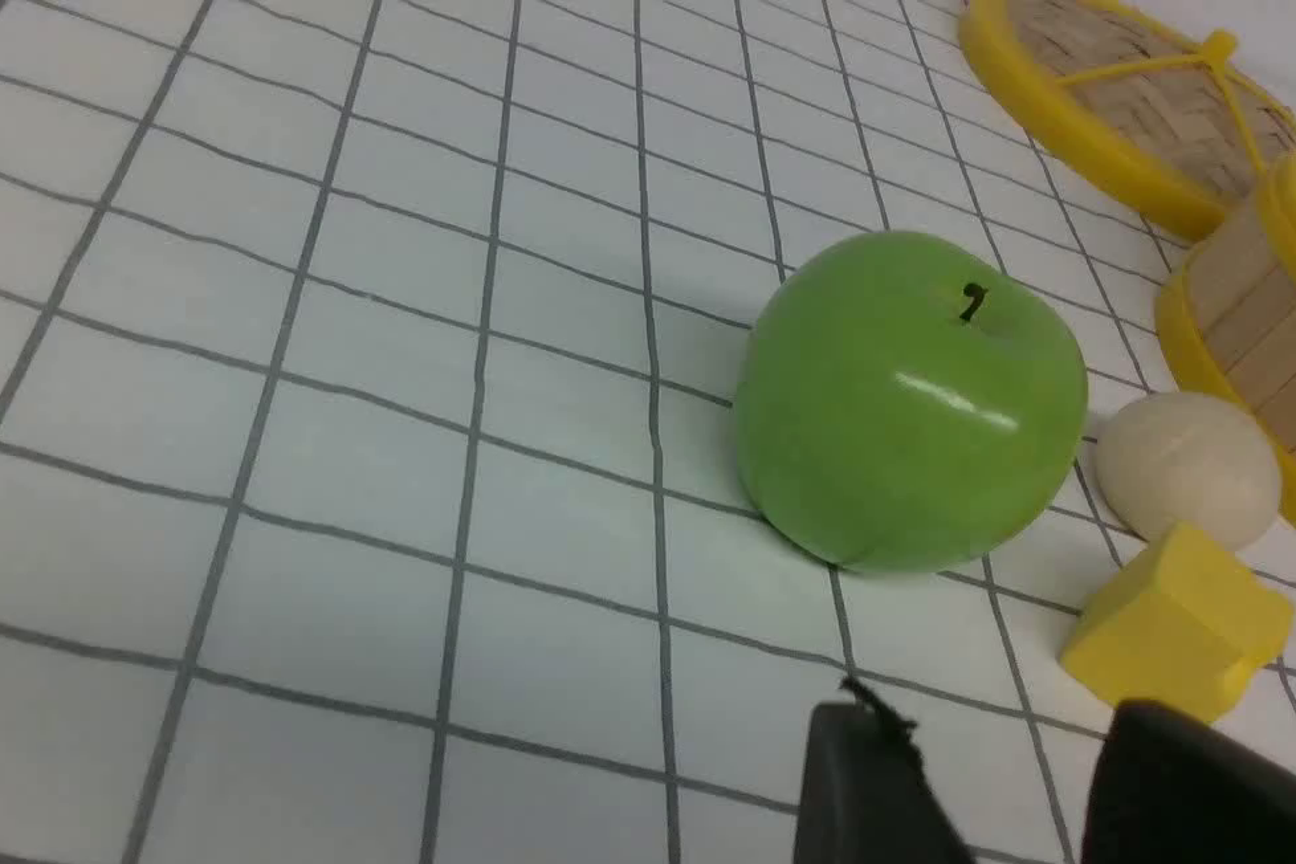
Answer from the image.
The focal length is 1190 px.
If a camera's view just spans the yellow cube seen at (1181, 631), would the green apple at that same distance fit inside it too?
no
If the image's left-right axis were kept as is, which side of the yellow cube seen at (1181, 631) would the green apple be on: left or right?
left
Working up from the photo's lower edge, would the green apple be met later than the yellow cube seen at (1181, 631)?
yes
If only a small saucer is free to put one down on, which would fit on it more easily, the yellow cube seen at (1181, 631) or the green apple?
the yellow cube
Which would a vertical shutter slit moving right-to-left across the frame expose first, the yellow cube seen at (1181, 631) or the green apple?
the yellow cube
